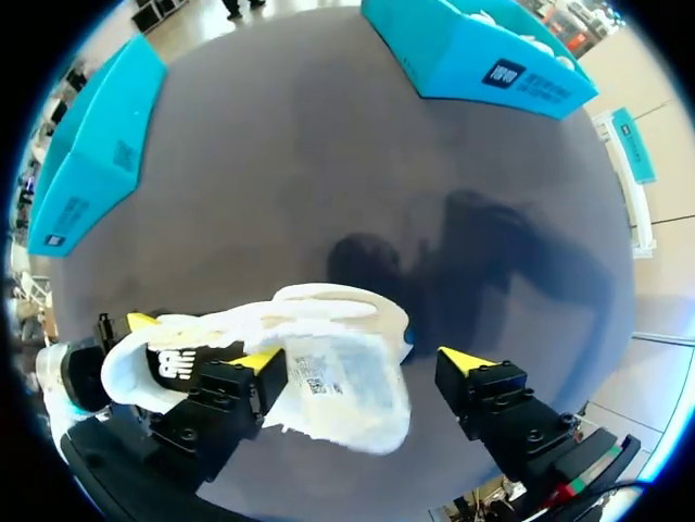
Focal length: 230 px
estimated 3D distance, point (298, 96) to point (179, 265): 24 cm
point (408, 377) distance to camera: 22 cm
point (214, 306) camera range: 20 cm
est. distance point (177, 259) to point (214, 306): 7 cm
